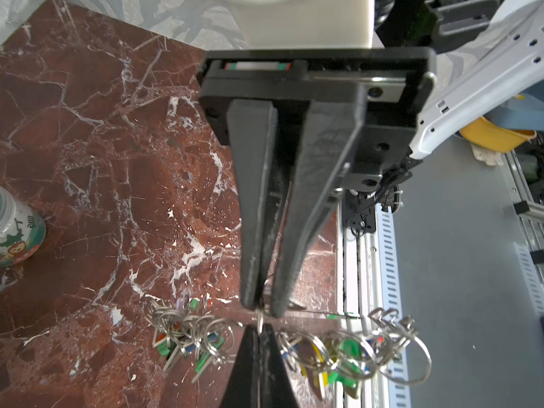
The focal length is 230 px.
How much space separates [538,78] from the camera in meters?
0.29

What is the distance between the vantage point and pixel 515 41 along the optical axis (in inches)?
11.44

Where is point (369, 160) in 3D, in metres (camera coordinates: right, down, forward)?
(0.052, -0.022, 0.129)

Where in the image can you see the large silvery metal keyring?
(343, 344)

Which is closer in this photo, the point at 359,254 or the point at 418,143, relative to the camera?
the point at 418,143

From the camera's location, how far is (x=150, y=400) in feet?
0.96

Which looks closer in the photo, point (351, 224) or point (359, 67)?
point (359, 67)

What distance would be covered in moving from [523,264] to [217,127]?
78.2 cm

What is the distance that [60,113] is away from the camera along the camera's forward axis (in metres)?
0.40

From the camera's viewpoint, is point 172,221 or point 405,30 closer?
point 405,30

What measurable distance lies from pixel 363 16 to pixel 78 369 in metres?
0.43

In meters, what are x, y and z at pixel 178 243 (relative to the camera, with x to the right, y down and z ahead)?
(-0.153, 0.061, 0.377)

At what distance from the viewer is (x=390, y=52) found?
0.09 metres

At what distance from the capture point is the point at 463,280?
51.0cm

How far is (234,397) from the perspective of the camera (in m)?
0.06

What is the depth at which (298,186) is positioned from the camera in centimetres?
8.9

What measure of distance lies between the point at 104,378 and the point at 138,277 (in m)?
0.12

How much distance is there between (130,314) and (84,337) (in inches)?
2.25
